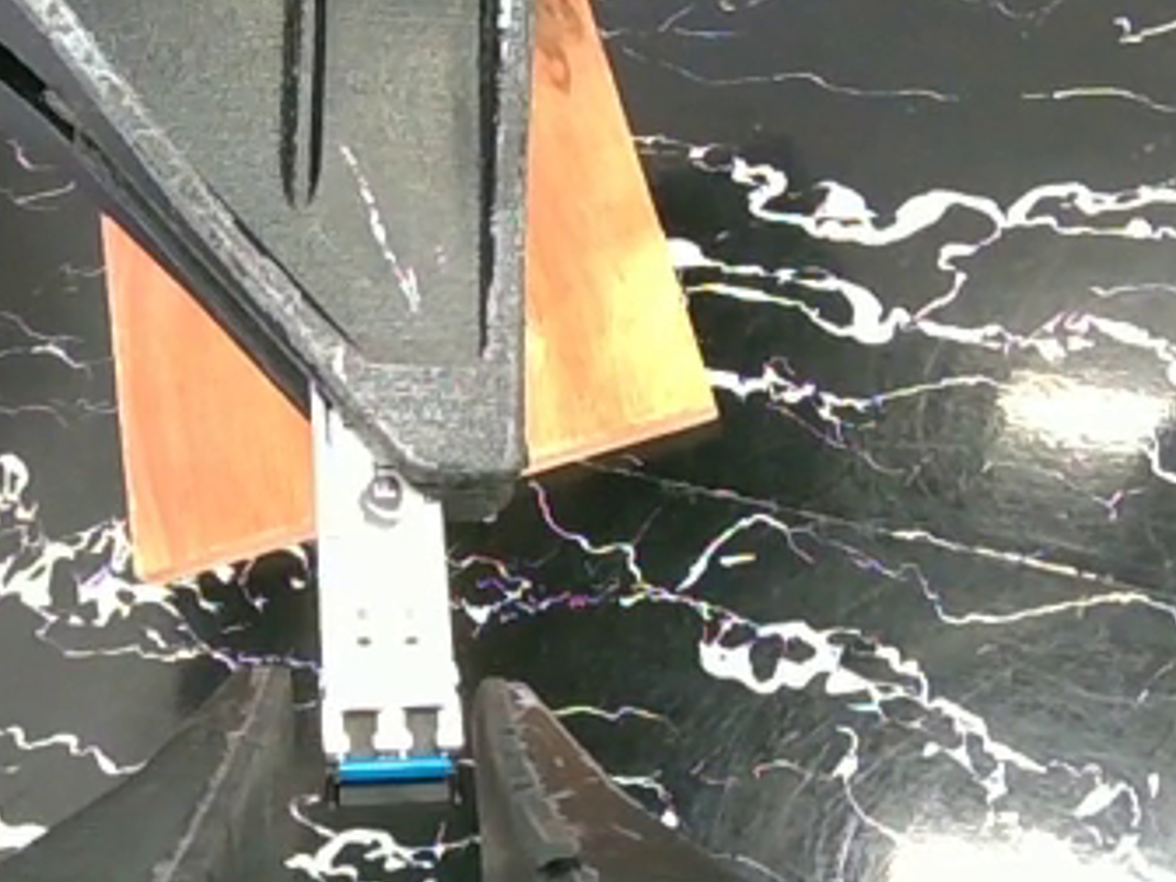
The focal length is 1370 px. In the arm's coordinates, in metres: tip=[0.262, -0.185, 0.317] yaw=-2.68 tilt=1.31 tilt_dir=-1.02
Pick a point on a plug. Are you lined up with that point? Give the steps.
Plug: pixel (397, 610)
Where the gripper would land if lowered straight down: (383, 721)
Error right in the picture ≈ 0.006 m
Error up in the picture ≈ 0.007 m
Picture right, in the arm's axes = (cos(yaw), sin(yaw)) = (cos(-2.68), sin(-2.68)) = (-0.895, -0.445)
Picture up, in the arm's axes = (-sin(yaw), cos(yaw)) = (0.445, -0.895)
Move = error right × picture right + error up × picture up = 0.006 × (-0.895, -0.445) + 0.007 × (0.445, -0.895) = (-0.002, -0.009) m
Goal = tip + move = (0.262, -0.185) + (-0.002, -0.009) = (0.260, -0.194) m
Length of the move = √((-0.002)² + (-0.009)²) = 0.009 m
Lined up (within 0.02 m)? 0.009 < 0.02, so yes
